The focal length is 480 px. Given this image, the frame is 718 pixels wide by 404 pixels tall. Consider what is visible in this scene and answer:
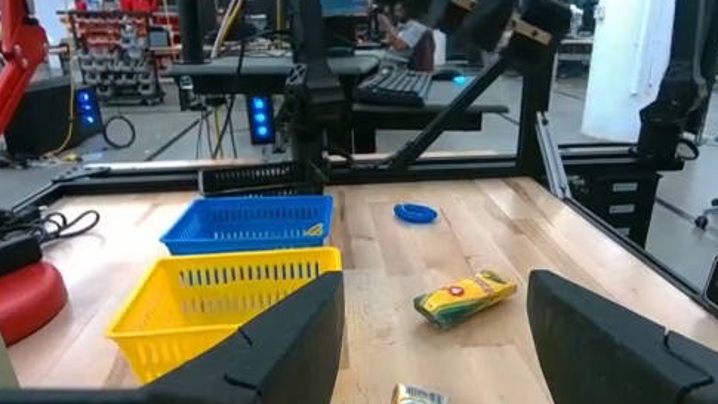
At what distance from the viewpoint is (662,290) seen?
43.1 cm

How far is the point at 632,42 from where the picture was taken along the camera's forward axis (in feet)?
10.501

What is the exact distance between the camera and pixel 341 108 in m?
0.722

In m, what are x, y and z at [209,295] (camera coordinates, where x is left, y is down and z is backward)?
(0.124, 0.078, -0.412)

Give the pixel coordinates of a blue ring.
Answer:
[416, 212]

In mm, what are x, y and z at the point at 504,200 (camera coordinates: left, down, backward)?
(-210, -2, -676)

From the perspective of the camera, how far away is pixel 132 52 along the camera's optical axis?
5075mm

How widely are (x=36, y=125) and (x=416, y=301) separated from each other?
16.901 feet

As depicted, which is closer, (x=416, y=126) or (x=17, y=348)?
(x=17, y=348)

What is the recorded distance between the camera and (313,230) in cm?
53.1

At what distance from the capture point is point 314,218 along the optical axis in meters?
0.547

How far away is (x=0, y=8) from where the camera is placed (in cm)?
49.2

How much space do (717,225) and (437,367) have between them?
9.437 feet

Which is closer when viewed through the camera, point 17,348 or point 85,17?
point 17,348

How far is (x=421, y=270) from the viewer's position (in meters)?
0.495

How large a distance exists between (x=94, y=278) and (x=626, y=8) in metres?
3.726

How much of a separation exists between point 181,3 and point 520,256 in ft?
3.322

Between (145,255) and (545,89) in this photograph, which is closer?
(145,255)
